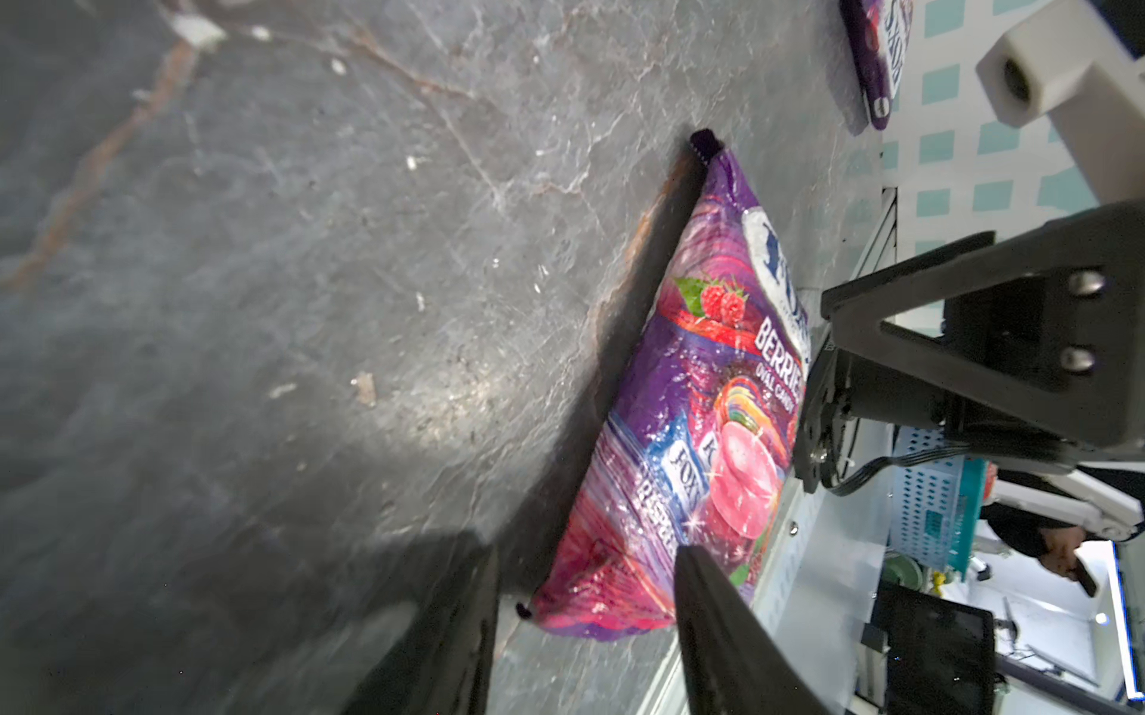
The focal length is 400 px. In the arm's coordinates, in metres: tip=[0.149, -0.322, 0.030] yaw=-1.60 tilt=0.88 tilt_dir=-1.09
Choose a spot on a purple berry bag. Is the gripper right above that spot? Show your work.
Purple berry bag: pixel (686, 478)
Spot straight below the gripper: (559, 560)
Gap right in the image ≈ 0.037 m
Gap up in the image ≈ 0.013 m
Image right, in the arm's axes = (cos(yaw), sin(yaw)) = (cos(-1.60), sin(-1.60)) = (-0.029, -1.000)
Image up, in the arm's axes = (-sin(yaw), cos(yaw)) = (1.000, -0.029)
Move = gap right · image right + gap up · image up = 0.037 · (-0.029, -1.000) + 0.013 · (1.000, -0.029) = (0.012, -0.037) m
Goal = tip + move = (0.149, -0.322) + (0.012, -0.037) = (0.161, -0.359) m
Length of the move = √(0.012² + (-0.037)²) = 0.039 m
Lined up (within 0.02 m)? 0.039 ≥ 0.02, so no
